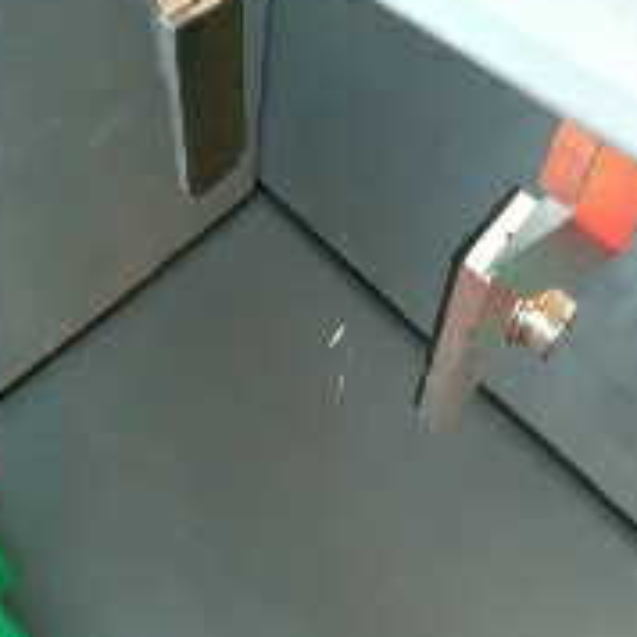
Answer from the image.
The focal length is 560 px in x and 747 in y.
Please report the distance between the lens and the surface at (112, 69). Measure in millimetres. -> Approx. 377 mm
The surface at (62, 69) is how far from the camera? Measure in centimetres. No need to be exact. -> Approx. 36 cm
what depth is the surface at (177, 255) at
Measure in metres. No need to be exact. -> Approx. 0.41 m
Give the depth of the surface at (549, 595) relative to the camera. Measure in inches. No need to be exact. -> Approx. 12 in
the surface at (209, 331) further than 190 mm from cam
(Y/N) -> Y
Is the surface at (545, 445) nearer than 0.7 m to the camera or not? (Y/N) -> Y
